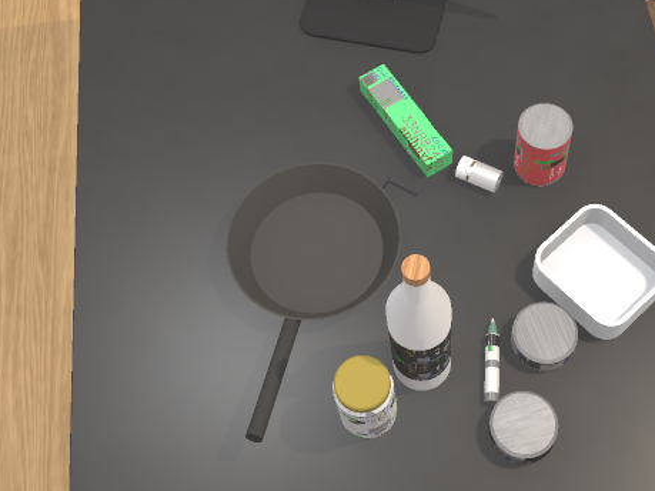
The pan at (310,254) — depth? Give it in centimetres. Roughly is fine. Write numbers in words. One hundred forty-one centimetres
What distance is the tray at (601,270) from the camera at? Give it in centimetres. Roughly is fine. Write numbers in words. One hundred thirty-six centimetres
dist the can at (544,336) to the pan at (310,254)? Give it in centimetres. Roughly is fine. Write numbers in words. Thirty-four centimetres
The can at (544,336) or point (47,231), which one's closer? The can at (544,336)
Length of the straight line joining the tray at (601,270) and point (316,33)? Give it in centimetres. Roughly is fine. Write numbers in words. Fifty-eight centimetres
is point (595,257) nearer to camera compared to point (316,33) Yes
